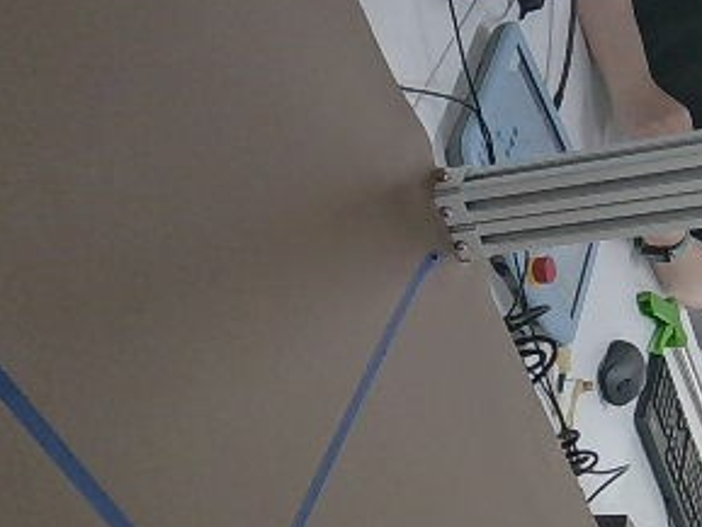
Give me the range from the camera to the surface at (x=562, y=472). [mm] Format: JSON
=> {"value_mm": 988}
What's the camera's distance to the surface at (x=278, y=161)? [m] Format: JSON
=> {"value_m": 0.678}
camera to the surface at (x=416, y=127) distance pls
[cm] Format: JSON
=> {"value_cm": 82.5}
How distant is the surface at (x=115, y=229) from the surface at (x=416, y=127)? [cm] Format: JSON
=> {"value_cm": 32.2}
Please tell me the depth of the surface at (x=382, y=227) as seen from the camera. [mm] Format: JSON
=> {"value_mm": 773}
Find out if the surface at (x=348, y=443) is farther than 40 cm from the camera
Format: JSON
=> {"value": true}
